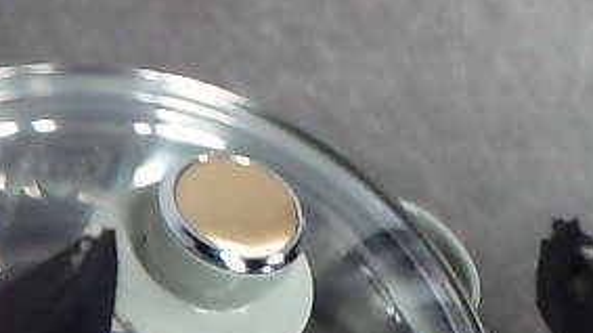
<question>Which would a vertical shutter slit moving right-to-left across the frame expose last, the knob or the lid? Return JSON.</question>
<answer>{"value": "the lid"}</answer>
<question>If a card slides sideways across the lens and the lid is still visible after the knob is hidden, which side did the card come from, left or right? Return JSON.</question>
<answer>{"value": "right"}</answer>
